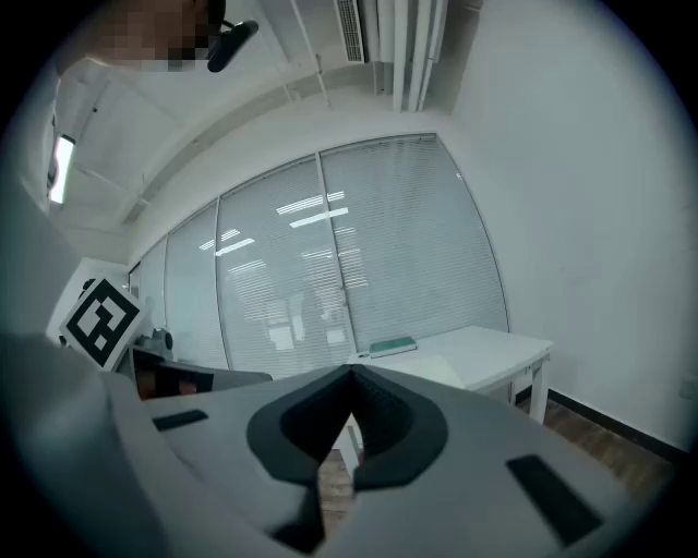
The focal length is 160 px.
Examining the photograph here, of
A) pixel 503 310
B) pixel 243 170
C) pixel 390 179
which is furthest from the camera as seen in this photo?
pixel 243 170

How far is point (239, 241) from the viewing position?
1262mm

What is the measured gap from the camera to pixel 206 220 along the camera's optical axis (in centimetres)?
138.4

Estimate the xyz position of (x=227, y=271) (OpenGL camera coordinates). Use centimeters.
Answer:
(-107.8, 7.6, -124.4)

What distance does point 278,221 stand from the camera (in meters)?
1.218

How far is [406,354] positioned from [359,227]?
85.7 cm

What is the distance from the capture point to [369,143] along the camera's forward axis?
47.35 inches

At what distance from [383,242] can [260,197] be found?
116.8 centimetres

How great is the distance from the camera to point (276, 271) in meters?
1.162

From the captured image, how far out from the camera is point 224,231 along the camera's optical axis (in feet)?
4.309

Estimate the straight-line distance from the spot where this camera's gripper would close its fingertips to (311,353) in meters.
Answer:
1.072

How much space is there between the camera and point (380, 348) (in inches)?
34.51

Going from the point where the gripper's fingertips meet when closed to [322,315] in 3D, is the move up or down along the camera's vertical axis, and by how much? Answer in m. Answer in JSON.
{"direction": "down", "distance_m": 0.179}

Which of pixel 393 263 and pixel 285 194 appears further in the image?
pixel 285 194

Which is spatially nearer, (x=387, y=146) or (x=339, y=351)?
(x=339, y=351)

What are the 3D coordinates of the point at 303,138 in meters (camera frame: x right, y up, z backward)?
(-0.472, 1.416, -1.318)

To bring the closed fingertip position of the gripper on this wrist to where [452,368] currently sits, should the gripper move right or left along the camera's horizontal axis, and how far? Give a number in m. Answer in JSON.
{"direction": "right", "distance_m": 0.362}

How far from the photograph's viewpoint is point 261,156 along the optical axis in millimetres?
1372

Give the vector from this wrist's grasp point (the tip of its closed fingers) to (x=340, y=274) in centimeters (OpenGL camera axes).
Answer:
(-6.1, 9.5, -97.6)

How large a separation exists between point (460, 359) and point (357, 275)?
0.752 m

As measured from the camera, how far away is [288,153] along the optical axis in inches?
51.79

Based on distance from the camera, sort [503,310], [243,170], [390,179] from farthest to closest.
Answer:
[243,170] > [390,179] > [503,310]

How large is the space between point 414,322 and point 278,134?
2.266 meters

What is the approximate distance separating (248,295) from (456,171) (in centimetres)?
195.1

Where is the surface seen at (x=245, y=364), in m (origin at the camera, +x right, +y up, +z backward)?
(-0.845, -0.676, -1.114)

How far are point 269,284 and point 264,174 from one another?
42.45 inches

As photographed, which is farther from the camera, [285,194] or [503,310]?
[285,194]
